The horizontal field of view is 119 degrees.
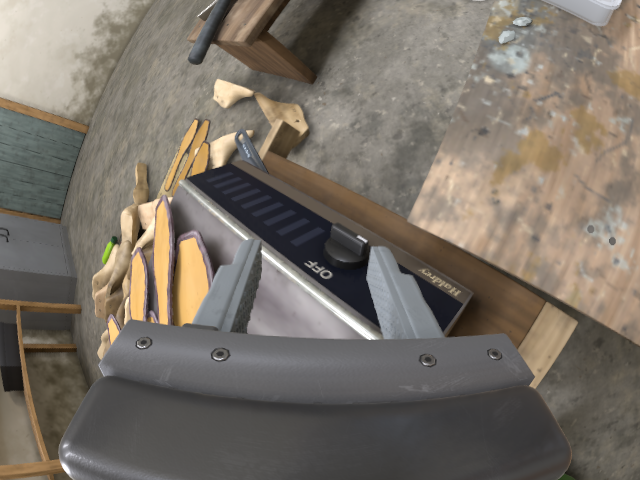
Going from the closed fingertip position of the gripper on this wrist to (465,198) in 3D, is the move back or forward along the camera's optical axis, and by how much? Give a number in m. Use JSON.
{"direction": "forward", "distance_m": 0.049}

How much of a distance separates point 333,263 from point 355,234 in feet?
0.096

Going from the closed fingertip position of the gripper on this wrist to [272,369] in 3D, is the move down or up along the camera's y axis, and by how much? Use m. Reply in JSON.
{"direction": "down", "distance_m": 0.019}

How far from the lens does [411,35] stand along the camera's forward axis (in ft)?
1.715

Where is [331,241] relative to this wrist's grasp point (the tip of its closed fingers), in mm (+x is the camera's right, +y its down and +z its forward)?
(12, -9, 95)

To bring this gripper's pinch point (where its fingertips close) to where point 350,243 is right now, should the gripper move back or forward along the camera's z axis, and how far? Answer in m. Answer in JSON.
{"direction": "forward", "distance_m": 0.083}

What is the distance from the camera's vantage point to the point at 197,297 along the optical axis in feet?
0.892

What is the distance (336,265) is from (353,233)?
0.096 ft

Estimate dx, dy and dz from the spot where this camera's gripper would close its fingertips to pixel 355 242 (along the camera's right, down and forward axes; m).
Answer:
(0.030, -0.008, 0.078)

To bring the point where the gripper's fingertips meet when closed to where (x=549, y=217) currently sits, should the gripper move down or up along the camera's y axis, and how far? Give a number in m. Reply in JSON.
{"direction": "up", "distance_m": 0.026}

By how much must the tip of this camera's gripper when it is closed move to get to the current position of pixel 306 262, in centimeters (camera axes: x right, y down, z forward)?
(-0.9, 0.8, 8.6)

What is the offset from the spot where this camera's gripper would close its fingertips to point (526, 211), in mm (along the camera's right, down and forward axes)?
(150, -31, 23)

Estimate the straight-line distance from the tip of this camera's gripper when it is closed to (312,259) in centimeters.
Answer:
9.0

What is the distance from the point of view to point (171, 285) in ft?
0.935

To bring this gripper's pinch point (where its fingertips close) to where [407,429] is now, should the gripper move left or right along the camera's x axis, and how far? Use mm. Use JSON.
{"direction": "right", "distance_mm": 19}

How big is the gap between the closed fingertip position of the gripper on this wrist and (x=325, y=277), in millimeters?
76

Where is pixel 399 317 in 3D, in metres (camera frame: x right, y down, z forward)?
(0.029, 0.028, 0.106)

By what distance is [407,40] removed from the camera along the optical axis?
0.527 m

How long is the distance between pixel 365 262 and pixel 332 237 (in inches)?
1.38

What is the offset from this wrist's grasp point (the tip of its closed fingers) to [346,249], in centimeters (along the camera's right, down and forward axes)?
(2.4, -0.3, 8.8)
